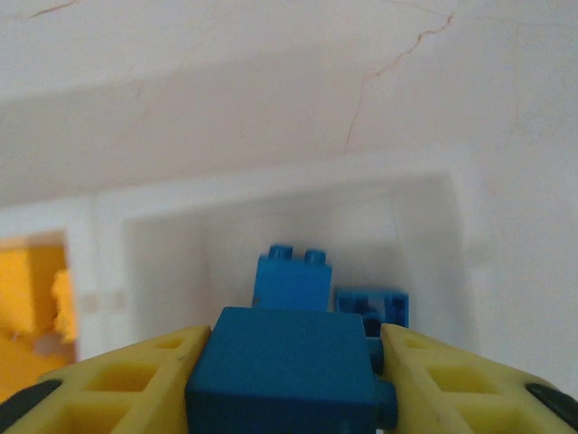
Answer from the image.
- sideways offset the brick at 280,366 vs gripper
- 0.3 centimeters left
- Estimate depth: the brick at 280,366.
- 7.8 centimeters
